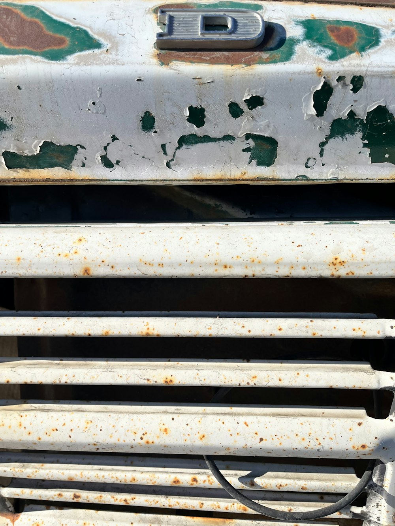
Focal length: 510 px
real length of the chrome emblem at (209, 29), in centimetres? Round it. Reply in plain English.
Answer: The real-world length of the chrome emblem at (209, 29) comes to approximately 9 centimetres.
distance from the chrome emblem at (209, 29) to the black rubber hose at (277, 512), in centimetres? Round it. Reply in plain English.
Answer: Going straight from the chrome emblem at (209, 29) to the black rubber hose at (277, 512) covers 41 centimetres.
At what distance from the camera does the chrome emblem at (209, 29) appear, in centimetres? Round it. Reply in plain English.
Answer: The chrome emblem at (209, 29) sits 42 centimetres from the camera.
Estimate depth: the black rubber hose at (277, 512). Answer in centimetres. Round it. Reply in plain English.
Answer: From the lens, the black rubber hose at (277, 512) is about 44 centimetres away.
